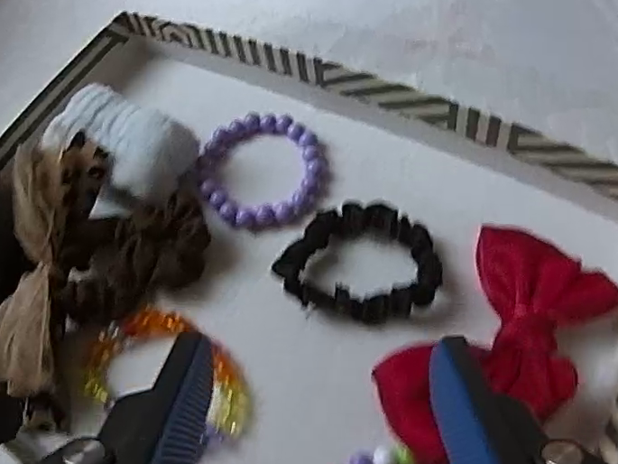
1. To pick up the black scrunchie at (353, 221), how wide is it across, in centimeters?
6.3 cm.
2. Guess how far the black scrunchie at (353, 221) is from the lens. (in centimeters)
24.7 cm.
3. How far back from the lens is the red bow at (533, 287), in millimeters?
208 mm.
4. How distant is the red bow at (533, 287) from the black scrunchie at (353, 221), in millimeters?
84 mm.
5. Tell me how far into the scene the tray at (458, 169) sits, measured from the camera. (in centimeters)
26.1 cm.
